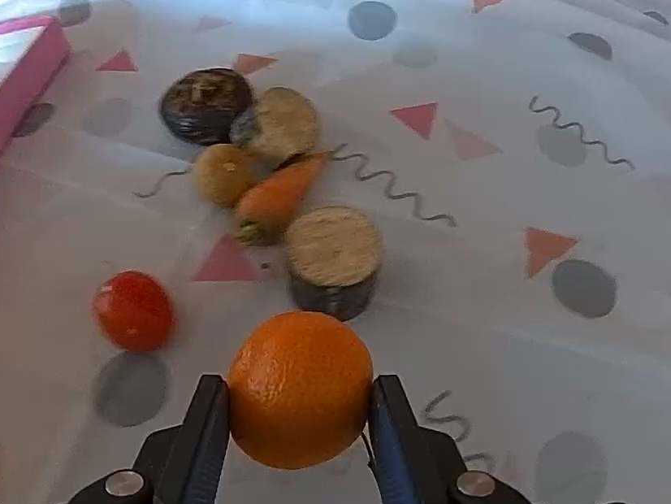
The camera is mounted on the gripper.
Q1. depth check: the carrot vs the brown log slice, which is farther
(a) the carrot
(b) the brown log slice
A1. (a)

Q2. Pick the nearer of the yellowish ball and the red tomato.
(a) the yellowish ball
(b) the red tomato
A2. (b)

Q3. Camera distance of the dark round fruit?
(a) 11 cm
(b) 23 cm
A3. (b)

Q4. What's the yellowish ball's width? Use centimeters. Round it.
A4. 3 cm.

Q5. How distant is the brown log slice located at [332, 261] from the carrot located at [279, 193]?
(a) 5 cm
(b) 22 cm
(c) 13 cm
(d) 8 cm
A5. (a)

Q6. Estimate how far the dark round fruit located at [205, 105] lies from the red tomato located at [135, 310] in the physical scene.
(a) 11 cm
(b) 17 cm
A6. (a)

